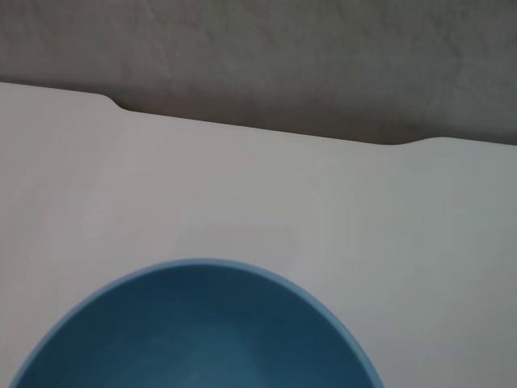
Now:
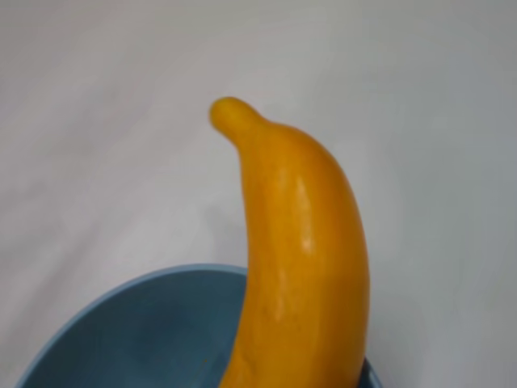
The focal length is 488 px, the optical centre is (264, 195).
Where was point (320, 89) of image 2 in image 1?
[123, 197]
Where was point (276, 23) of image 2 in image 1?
[95, 146]
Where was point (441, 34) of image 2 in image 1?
[220, 161]
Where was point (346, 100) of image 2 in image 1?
[144, 206]
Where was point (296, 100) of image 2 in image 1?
[102, 206]
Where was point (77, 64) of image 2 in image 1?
out of view
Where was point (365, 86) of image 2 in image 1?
[160, 196]
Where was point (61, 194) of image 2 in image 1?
out of view
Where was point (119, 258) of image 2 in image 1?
out of view
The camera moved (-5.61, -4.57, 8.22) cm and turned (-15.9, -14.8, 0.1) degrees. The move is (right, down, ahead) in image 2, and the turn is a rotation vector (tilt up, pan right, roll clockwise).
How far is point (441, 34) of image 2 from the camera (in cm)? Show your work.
In image 1: (220, 161)
Lens distortion: small
Corrected for the turn = (220, 161) rotated by (15.9, 14.8, -0.1) degrees = (349, 17)
Parallax in x = 349 - 441 = -92 px
Pixels from centre = 349 - 264 = 85 px
Depth = (focal length × move right - pixels from centre × move ahead) / parallax = (488 × (-5.61) - 85 × 8.22) / (-92) = (-2737.68 - 698.7) / (-92) = -3436.38 / (-92) = 37.4 cm
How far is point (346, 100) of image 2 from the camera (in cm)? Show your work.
In image 1: (144, 206)
Lens distortion: small
Corrected for the turn = (144, 206) rotated by (15.9, 14.8, -0.1) degrees = (271, 69)
Parallax in x = 271 - 346 = -75 px
Pixels from centre = 271 - 264 = 7 px
Depth = (focal length × move right - pixels from centre × move ahead) / parallax = (488 × (-5.61) - 7 × 8.22) / (-75) = (-2737.68 - 57.54) / (-75) = -2795.22 / (-75) = 37.3 cm
